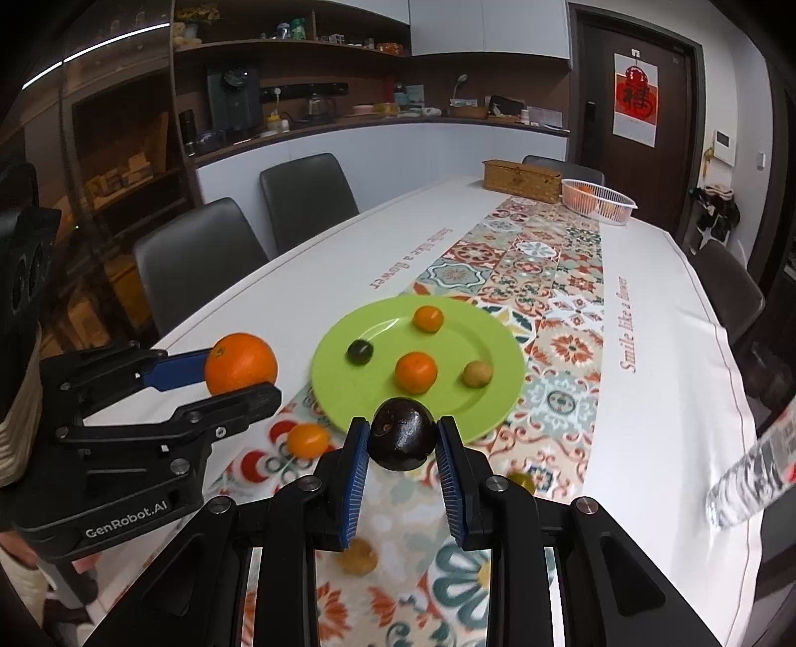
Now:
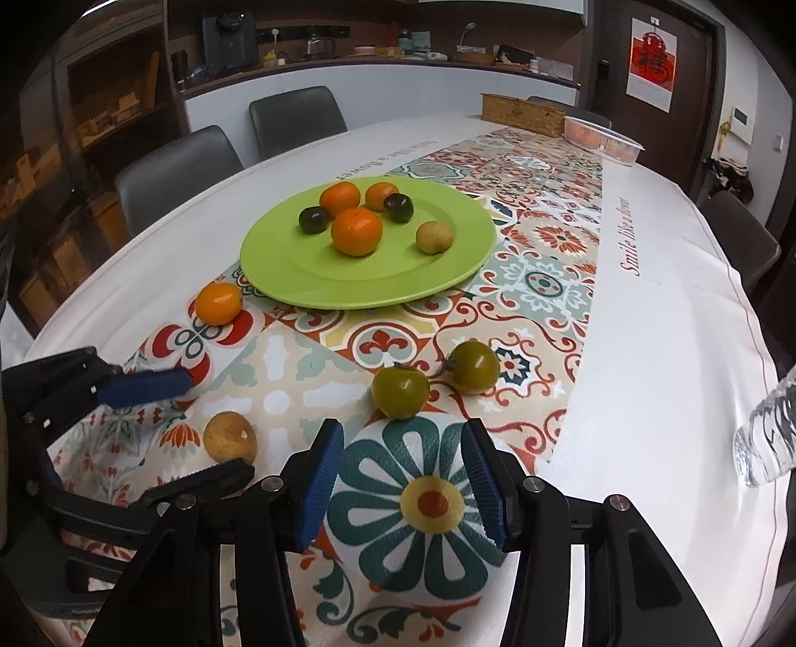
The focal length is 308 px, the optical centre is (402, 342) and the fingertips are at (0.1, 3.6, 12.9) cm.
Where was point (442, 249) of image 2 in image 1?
[484, 384]
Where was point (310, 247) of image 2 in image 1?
[373, 380]
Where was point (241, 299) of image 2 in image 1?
[327, 437]
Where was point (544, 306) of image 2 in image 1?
[561, 424]
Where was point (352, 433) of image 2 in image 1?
[442, 540]
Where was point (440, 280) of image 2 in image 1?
[490, 422]
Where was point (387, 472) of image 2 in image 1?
[468, 562]
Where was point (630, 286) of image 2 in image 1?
[629, 386]
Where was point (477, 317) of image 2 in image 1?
[514, 442]
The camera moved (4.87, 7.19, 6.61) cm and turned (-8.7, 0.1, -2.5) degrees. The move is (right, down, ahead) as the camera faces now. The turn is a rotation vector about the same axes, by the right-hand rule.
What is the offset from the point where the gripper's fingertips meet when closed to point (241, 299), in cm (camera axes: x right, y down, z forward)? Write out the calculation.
In image 1: (327, 437)
Lens distortion: too large to triangulate
Depth ≈ 19.5 cm
Right of the camera ≈ -11.5 cm
Down from the camera ≈ -3.1 cm
From the fingertips = (right, down, depth) - fingertips = (-11.5, -3.1, 19.5) - (0.1, 3.6, 12.9) = (-11.6, -6.7, 6.6) cm
Would closing now pinch that exact spot? no
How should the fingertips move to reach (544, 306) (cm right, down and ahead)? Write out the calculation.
In image 1: (561, 424)
Lens distortion: too large to triangulate
Depth ≈ 20.7 cm
Right of the camera ≈ 10.3 cm
Down from the camera ≈ -2.6 cm
From the fingertips = (right, down, depth) - fingertips = (10.3, -2.6, 20.7) - (0.1, 3.6, 12.9) = (10.2, -6.2, 7.8) cm
Would closing now pinch that exact spot? no
